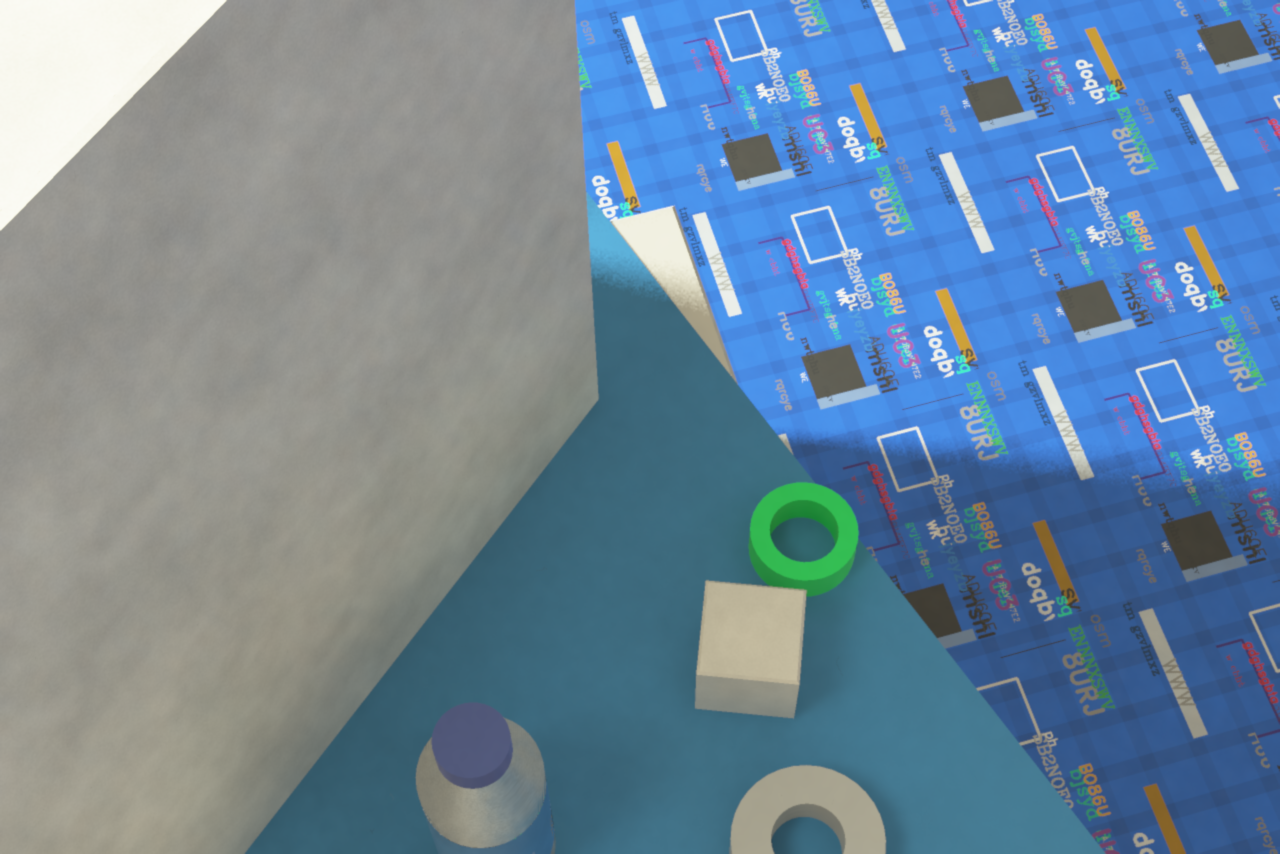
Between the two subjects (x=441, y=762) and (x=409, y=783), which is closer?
(x=441, y=762)

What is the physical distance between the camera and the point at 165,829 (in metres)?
0.787

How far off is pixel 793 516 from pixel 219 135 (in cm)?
45.0

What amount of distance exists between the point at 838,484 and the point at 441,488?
1.012 m

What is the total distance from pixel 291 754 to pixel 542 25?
34.4 centimetres

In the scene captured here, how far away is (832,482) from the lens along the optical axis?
1.835 m

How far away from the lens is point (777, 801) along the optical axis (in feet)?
2.845

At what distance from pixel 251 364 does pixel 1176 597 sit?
129.0 cm

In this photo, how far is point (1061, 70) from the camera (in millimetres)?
2055

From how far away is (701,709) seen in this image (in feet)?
2.977

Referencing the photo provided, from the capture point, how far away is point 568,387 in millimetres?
935

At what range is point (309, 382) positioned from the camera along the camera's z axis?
0.694 meters

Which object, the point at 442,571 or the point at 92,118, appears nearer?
the point at 92,118

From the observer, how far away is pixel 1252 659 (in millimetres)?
1749

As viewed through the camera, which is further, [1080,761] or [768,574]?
[1080,761]

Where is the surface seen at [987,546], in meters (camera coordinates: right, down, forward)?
(0.313, 0.108, 1.803)

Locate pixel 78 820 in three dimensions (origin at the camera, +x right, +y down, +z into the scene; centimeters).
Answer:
(-20.0, 14.0, 71.3)

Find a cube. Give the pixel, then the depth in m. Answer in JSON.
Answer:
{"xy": [750, 649], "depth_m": 0.873}
